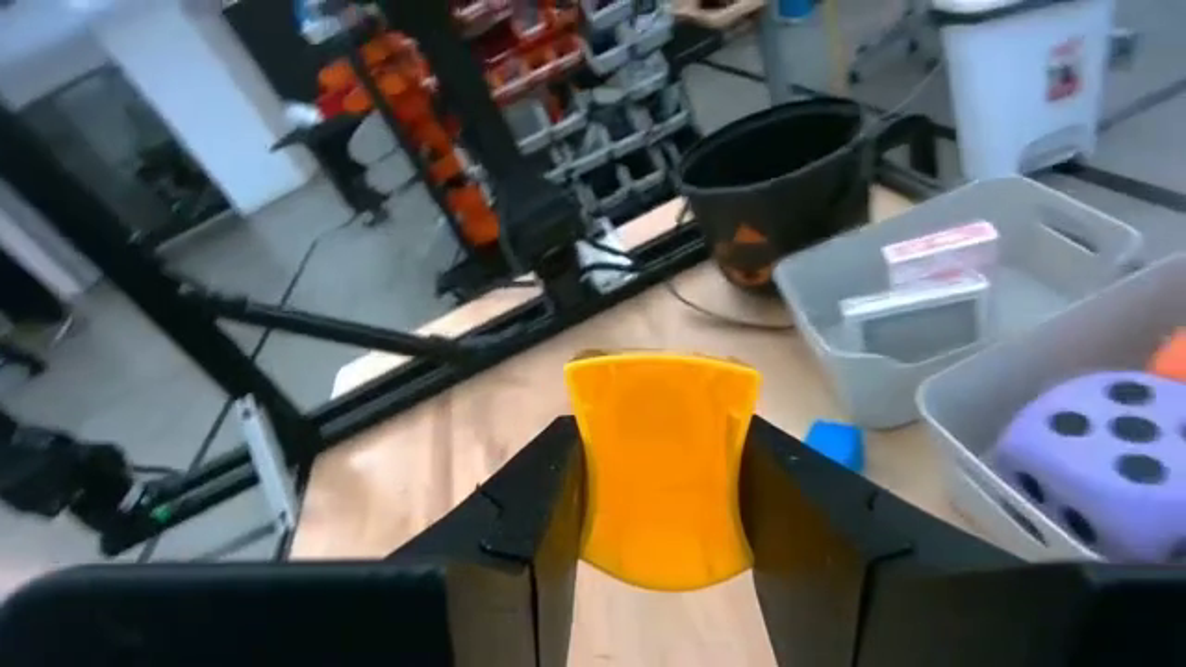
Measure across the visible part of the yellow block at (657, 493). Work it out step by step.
Real size ≈ 3.7 cm
Opposite edges: (653, 589), (663, 352)
Apparent size = √((663 − 653)² + (589 − 352)²) = 237 px
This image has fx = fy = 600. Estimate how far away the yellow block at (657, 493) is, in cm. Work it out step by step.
Depth = focal length × real size / apparent size = 600 × 3.7 / 237 = 9.4 cm
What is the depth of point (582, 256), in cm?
70.5
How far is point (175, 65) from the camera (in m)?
4.257
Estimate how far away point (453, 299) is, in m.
2.880
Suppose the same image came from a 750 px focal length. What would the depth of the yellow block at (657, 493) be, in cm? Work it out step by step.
Depth = focal length × real size / apparent size = 750 × 3.7 / 237 = 11.7 cm
